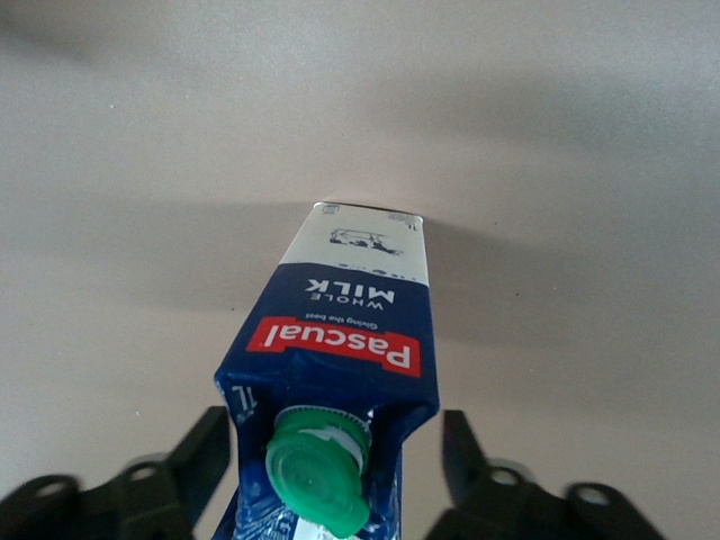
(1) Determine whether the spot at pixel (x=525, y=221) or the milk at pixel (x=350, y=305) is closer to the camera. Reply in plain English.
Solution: Looks like the milk at pixel (x=350, y=305).
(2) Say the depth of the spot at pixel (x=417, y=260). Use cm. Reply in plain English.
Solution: It's 21.8cm away.
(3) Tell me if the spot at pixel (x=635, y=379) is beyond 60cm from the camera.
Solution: No
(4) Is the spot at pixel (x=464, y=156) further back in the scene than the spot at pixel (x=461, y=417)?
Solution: Yes
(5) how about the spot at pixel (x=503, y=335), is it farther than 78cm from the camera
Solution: No
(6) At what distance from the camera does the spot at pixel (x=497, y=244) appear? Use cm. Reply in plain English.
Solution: Somewhere near 30.1cm.
